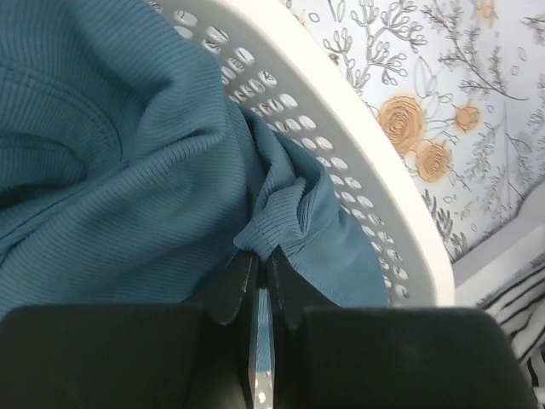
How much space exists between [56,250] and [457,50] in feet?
0.831

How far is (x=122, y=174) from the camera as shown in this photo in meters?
0.109

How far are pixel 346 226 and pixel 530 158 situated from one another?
0.208 metres

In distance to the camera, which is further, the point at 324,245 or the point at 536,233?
the point at 536,233

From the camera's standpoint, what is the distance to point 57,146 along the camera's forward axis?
0.391ft

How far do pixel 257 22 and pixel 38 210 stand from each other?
0.094 m

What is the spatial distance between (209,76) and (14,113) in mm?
61

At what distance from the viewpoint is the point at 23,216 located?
0.109 m

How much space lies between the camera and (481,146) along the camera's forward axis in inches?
9.68

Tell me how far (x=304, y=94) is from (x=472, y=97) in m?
0.175

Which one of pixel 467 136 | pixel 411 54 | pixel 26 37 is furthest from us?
pixel 467 136

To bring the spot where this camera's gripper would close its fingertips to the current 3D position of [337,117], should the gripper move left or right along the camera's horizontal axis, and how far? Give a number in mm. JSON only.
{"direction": "right", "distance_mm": 27}

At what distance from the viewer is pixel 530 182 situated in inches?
10.58

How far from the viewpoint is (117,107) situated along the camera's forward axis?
0.390 ft

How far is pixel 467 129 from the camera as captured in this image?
23.8 cm

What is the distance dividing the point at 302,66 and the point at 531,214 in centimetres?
25.5

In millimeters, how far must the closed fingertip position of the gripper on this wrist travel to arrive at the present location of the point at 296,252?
22

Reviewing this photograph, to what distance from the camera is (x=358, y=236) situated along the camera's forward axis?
0.162 m

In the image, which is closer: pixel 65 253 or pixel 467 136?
pixel 65 253

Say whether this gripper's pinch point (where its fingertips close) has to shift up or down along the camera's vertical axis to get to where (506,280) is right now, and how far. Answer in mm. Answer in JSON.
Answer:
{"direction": "down", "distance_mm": 41}

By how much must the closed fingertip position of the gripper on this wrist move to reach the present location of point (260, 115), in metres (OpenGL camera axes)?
(-0.001, 0.061, -0.006)

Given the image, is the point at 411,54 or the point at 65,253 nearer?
the point at 65,253

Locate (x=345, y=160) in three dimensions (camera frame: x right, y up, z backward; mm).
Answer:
(33, 19, -139)

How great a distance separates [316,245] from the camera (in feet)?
0.461

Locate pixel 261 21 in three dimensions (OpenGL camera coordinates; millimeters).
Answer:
(-1, 58, -103)

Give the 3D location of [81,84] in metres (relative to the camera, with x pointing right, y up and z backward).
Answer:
(-0.062, 0.041, -0.110)

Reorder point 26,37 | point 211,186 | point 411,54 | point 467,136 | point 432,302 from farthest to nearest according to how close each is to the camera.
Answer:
1. point 467,136
2. point 411,54
3. point 432,302
4. point 211,186
5. point 26,37
